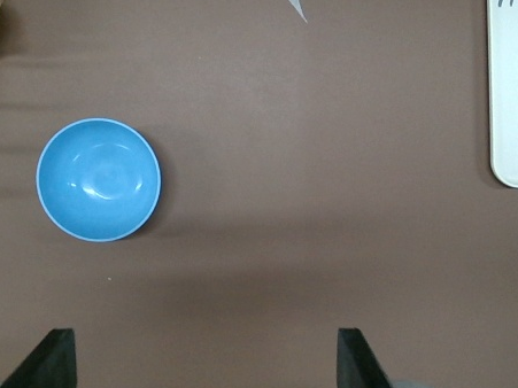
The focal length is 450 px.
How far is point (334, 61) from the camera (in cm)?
52.8
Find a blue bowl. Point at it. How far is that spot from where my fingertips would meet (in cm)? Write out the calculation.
Where the fingertips would meet: at (207, 338), depth: about 16.4 cm
Blue bowl: at (98, 176), depth: about 51.6 cm
Forward = object depth - fingertip depth = 51.6 - 16.4 = 35.2 cm
Right of the fingertips: about -14.9 cm
Down from the fingertips: about -5.5 cm
Distance = sqrt(forward^2 + right^2 + down^2) = sqrt(35.2^2 + (-14.9)^2 + (-5.5)^2) = 38.6 cm
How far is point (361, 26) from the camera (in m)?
0.526
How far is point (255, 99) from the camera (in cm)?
52.8
